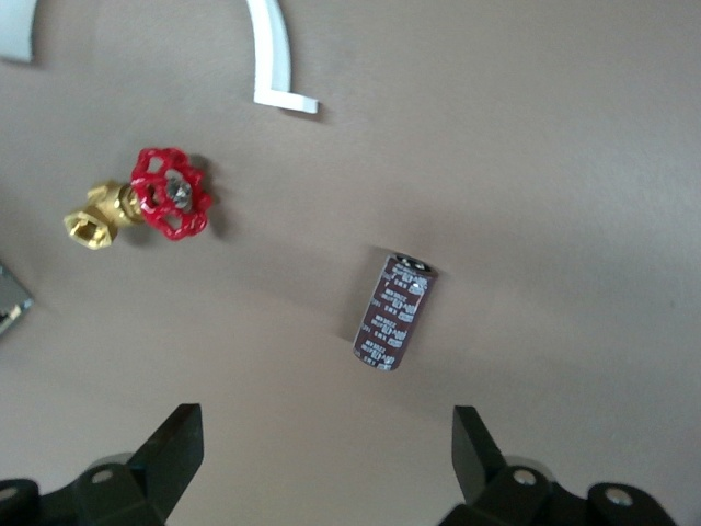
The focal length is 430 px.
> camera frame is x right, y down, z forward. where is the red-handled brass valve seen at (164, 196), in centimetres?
[-9.7, -3.6, 21.6]
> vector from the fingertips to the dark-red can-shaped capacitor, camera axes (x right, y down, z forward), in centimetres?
[3.8, -5.3, 6.0]
